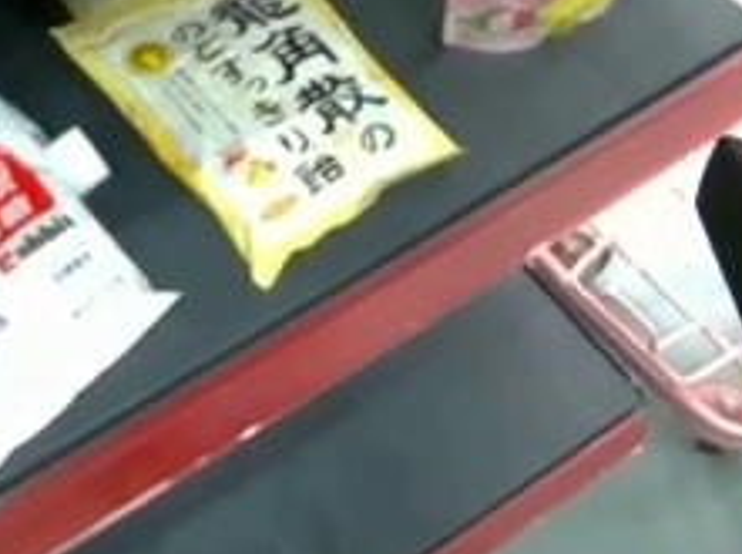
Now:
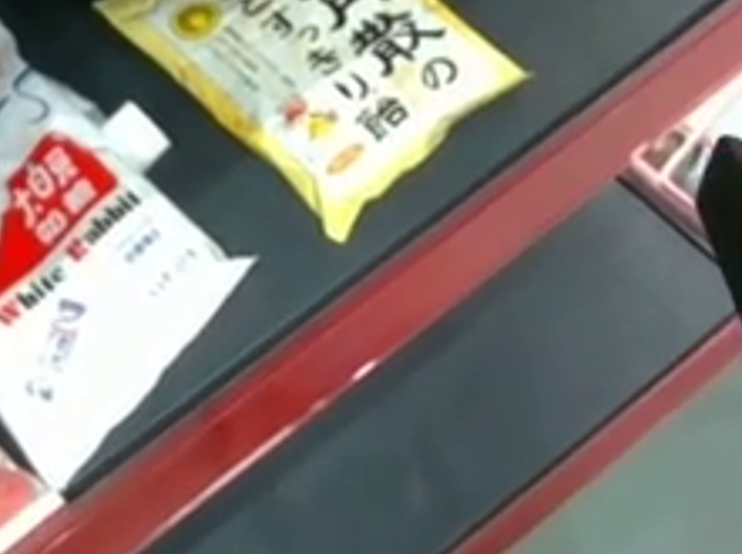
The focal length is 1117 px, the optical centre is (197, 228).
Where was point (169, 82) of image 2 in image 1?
[115, 114]
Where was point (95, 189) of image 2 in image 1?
[32, 207]
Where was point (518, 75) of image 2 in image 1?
[452, 149]
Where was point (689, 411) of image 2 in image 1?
[575, 508]
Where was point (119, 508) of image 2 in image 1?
[10, 530]
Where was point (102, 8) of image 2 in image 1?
[58, 35]
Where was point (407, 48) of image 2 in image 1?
[350, 111]
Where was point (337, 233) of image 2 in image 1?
[263, 279]
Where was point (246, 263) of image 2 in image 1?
[171, 298]
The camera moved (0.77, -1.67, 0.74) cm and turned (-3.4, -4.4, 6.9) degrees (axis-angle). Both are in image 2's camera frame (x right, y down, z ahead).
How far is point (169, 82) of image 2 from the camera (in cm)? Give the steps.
Match in image 1: (115, 114)
Lens distortion: small
Without the rotation = (115, 114) rotated by (3.4, 4.4, -6.9) degrees = (183, 53)
Parallax in y = 53 − 82 = -29 px
Pixels from centre = 53 − 228 = -175 px
Depth = (focal length × move down − pixels from centre × move ahead) ÷ parallax = (1117 × (-1.67) − (-175) × 0.74) ÷ (-29) = (-1865.39 − (-129.5)) ÷ (-29) = -1735.89 ÷ (-29) = 59.9 cm
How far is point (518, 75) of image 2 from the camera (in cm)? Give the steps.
Match in image 1: (452, 149)
Lens distortion: small
Without the rotation = (452, 149) rotated by (3.4, 4.4, -6.9) degrees = (530, 44)
Parallax in y = 44 − 75 = -31 px
Pixels from centre = 44 − 228 = -184 px
Depth = (focal length × move down − pixels from centre × move ahead) ÷ parallax = (1117 × (-1.67) − (-184) × 0.74) ÷ (-31) = (-1865.39 − (-136.16)) ÷ (-31) = -1729.23 ÷ (-31) = 55.8 cm
